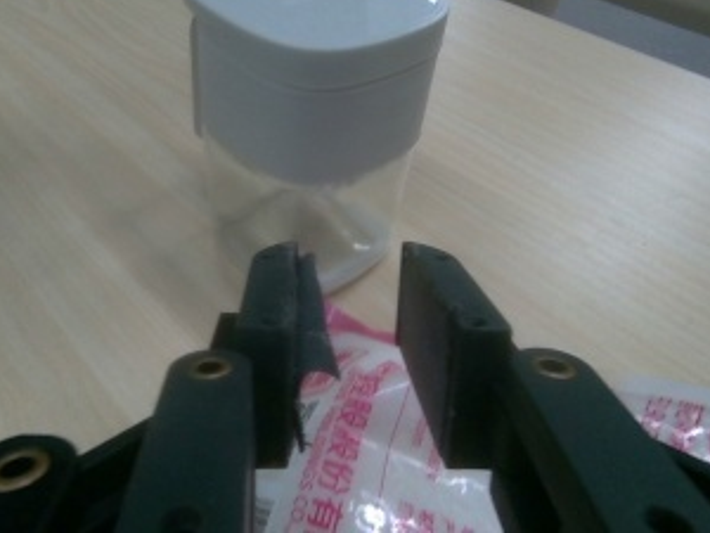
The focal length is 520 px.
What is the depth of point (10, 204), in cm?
25.5
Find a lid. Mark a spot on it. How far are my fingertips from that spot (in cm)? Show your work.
Where the fingertips would meet: at (342, 279), depth ≈ 11.2 cm
Lid: at (325, 27), depth ≈ 15.3 cm
Forward = object depth - fingertip depth = 15.3 - 11.2 = 4.1 cm
Right of the fingertips ≈ -0.2 cm
Down from the fingertips ≈ -7.3 cm
Straight-line distance = √(forward² + right² + down²) = √(4.1² + (-0.2)² + (-7.3)²) = 8.4 cm
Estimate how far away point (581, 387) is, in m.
0.065
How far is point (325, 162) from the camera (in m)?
0.169
